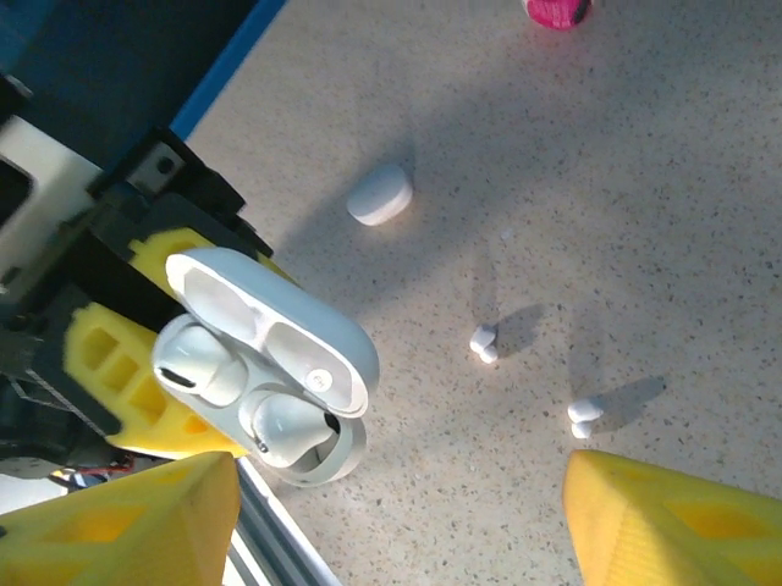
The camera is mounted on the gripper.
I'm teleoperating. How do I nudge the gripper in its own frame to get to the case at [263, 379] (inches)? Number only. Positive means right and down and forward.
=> [-1.3, -0.1, 1.1]
